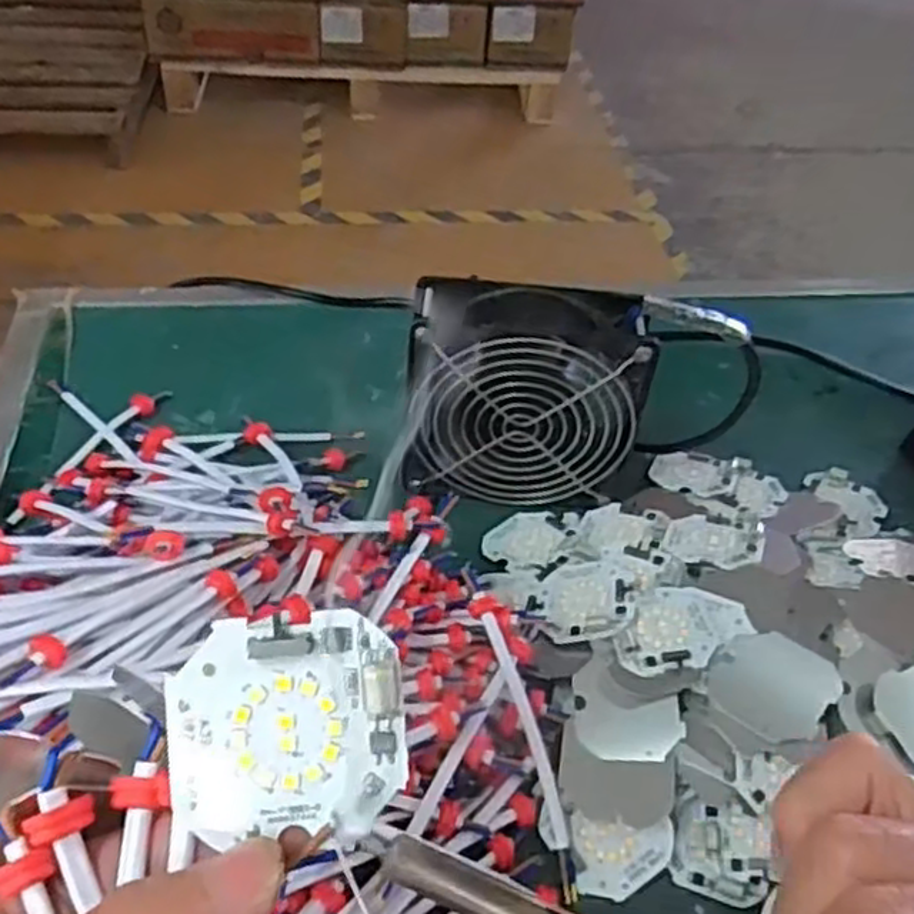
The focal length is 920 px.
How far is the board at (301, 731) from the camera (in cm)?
18.5
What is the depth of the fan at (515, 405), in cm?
48.5
